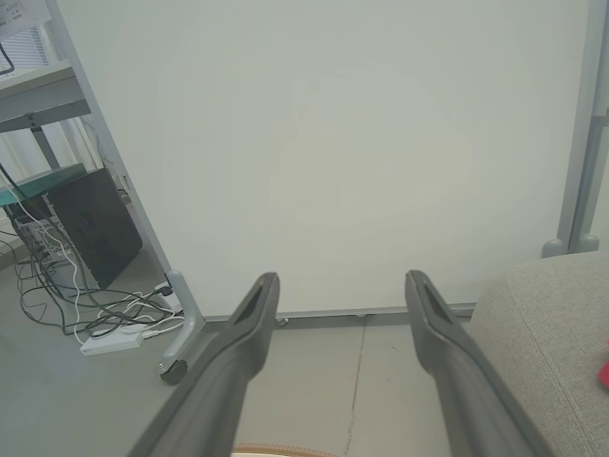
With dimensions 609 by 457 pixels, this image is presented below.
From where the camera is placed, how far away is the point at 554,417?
0.231 meters

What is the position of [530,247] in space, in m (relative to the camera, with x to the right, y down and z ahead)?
(0.513, 0.042, 0.652)

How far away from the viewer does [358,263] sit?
0.760 meters

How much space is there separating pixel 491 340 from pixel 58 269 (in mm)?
1654

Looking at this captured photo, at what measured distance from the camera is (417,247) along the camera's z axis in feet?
2.332

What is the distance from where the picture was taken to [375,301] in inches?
31.32

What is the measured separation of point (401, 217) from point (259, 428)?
1.812 ft

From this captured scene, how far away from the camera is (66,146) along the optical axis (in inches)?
102.27

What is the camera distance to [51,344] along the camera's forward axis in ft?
3.722

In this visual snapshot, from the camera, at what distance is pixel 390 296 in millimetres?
782

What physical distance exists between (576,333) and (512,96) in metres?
0.461

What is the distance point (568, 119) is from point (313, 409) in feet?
2.553

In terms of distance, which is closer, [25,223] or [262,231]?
[262,231]

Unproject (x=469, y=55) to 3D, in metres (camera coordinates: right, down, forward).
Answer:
(0.292, -0.307, 0.542)

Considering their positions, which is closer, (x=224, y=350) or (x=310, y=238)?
(x=224, y=350)

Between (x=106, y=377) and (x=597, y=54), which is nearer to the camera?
(x=597, y=54)

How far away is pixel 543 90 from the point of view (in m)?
0.535

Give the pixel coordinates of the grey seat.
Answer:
[554,330]
